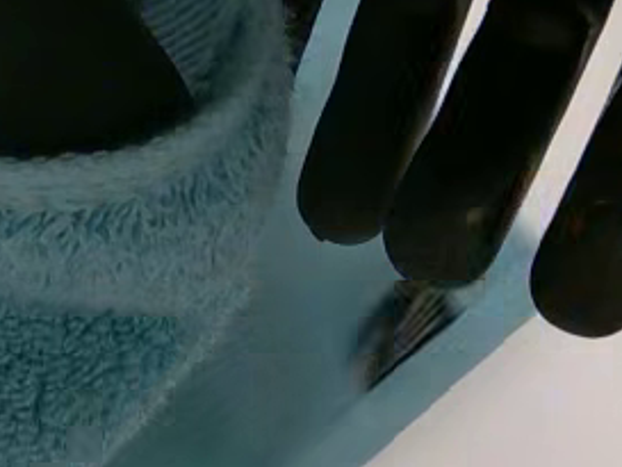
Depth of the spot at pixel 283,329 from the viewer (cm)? 25.2 centimeters
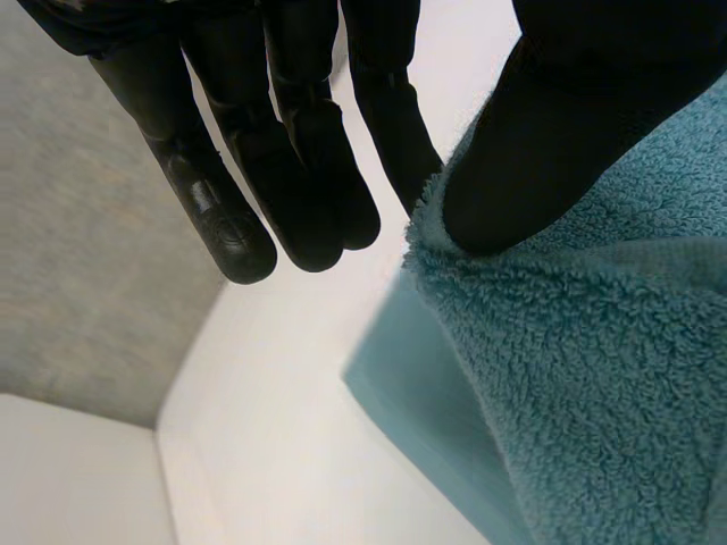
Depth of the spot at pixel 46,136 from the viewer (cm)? 51.6 centimeters
